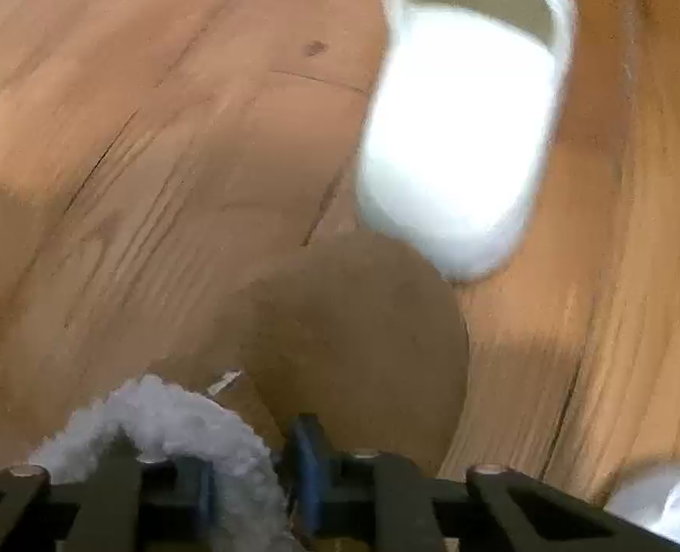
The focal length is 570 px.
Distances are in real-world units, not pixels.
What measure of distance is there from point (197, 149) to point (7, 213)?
13.5cm

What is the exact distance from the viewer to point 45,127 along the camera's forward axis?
0.360 metres

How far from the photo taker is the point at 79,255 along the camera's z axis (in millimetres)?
308

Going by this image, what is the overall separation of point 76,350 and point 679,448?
314 mm

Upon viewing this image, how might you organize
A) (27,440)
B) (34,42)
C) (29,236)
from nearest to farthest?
(27,440)
(29,236)
(34,42)

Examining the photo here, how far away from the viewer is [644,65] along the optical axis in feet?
1.125

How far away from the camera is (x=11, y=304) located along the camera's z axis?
0.298m

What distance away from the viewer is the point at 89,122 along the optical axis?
1.173ft

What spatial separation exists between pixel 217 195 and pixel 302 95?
87 millimetres

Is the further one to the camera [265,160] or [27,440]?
[265,160]

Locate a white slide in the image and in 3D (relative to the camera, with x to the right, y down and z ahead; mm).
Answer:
(467,101), at (71, -94, 299)

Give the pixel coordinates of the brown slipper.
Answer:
(359, 349)

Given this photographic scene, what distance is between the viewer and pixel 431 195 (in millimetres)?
279

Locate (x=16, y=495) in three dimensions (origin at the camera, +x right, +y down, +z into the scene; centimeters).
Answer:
(-4.8, 3.3, 7.2)

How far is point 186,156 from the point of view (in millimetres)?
333

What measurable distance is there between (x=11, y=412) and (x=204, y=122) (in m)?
0.209

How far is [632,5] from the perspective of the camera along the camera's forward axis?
373 millimetres

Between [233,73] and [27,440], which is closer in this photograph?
[27,440]

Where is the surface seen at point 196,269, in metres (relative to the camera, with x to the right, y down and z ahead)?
(-0.075, -0.004, 0.297)
